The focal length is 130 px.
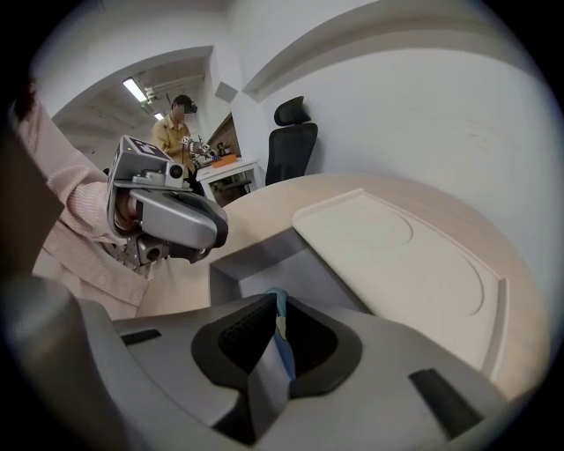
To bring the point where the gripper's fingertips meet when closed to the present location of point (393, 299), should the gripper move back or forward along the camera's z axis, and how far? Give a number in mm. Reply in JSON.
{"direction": "back", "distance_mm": 28}

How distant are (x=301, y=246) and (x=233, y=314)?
15.7 centimetres

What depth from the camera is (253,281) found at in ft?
0.619

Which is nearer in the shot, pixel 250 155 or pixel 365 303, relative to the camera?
pixel 365 303

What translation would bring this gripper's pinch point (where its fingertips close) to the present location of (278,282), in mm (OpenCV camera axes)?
(0, 27, 76)

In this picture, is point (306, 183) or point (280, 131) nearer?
point (306, 183)

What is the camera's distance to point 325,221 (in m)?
0.167

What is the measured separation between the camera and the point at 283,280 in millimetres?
184

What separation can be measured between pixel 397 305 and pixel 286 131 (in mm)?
1103

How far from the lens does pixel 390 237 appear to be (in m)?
0.129

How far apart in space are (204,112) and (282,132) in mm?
3069

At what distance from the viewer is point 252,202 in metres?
0.415

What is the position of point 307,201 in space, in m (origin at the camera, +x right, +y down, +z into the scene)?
(0.069, -0.073, 0.375)

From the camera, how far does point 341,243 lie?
0.442 feet

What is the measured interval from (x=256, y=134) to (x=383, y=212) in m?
1.505

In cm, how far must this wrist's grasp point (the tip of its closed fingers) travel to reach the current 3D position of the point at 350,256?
7.6

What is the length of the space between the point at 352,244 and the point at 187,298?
0.830ft

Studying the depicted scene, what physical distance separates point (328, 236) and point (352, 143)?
750 millimetres

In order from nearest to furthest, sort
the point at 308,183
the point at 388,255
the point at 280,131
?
1. the point at 388,255
2. the point at 308,183
3. the point at 280,131

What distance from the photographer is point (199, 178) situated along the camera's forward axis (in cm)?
87.1

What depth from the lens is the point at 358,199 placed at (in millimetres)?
199

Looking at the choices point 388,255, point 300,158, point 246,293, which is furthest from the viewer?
point 300,158

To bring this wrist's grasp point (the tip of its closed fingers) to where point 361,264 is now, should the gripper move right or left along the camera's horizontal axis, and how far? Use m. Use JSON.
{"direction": "right", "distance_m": 0.079}

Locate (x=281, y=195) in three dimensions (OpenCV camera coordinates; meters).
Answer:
(-0.008, -0.101, 0.427)

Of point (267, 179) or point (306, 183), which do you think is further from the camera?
point (267, 179)

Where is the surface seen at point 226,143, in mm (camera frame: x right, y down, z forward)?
(-1211, -1752, 2394)

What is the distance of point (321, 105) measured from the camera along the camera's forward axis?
0.629 meters
